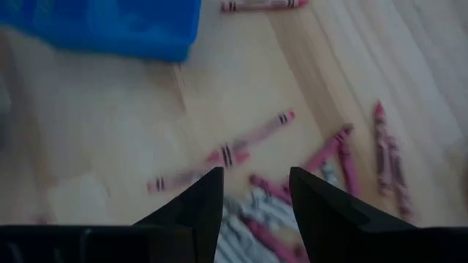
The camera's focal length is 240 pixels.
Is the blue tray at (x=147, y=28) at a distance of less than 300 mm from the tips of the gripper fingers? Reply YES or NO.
YES
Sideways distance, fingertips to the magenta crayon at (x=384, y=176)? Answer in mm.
right: 128 mm
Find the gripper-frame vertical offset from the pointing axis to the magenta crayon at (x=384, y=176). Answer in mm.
down: 61 mm
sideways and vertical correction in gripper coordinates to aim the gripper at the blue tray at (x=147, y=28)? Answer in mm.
left: 75 mm / up: 66 mm
